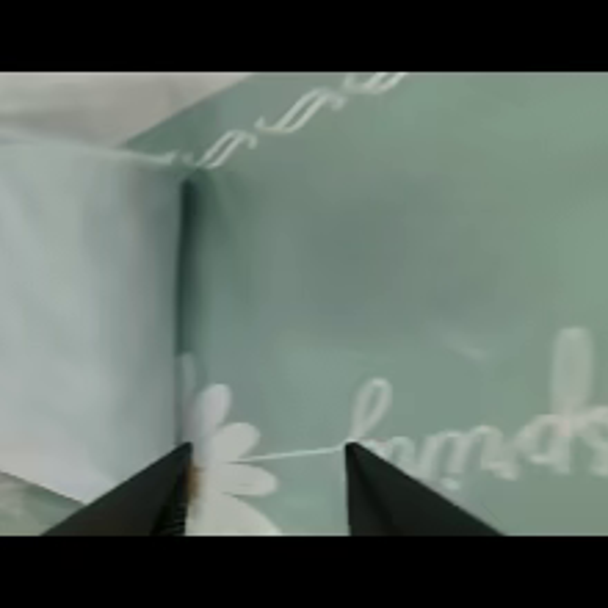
- Work out which of point column 299, row 181 and point column 487, row 98 is closer to the camera.
- point column 487, row 98
- Taking depth into account, what's the distance between point column 435, row 233 and point column 374, row 286? (Unit: mm)
- 28 millimeters
- Say the depth of point column 258, row 131. (Unit: mm)
- 236 millimeters
